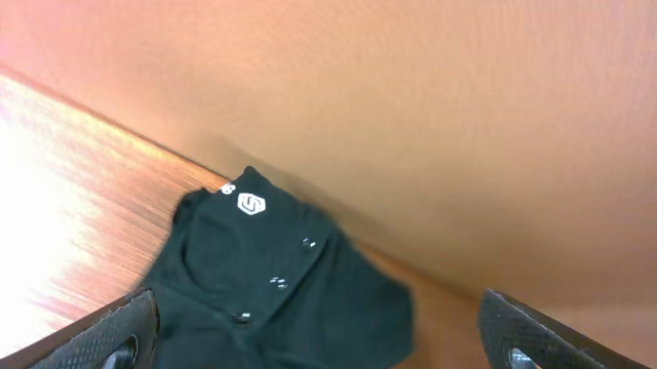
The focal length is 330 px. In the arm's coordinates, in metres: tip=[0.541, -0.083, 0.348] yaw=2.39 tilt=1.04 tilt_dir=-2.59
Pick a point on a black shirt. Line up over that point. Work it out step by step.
Black shirt: pixel (277, 297)
Spot straight below the gripper: (216, 354)
Gap right in the image ≈ 0.040 m
Gap up in the image ≈ 0.043 m
Image right, in the arm's axes = (cos(yaw), sin(yaw)) = (cos(2.39), sin(2.39)) = (-0.731, 0.683)
Image up, in the arm's axes = (-sin(yaw), cos(yaw)) = (-0.683, -0.731)
Move = gap right × image right + gap up × image up = 0.040 × (-0.731, 0.683) + 0.043 × (-0.683, -0.731) = (-0.059, -0.004) m
Target = tip + move = (0.541, -0.083) + (-0.059, -0.004) = (0.482, -0.087) m
Length of the move = √((-0.059)² + (-0.004)²) = 0.059 m
Lined up to begin with (within 0.02 m)? 0.059 ≥ 0.02, so no
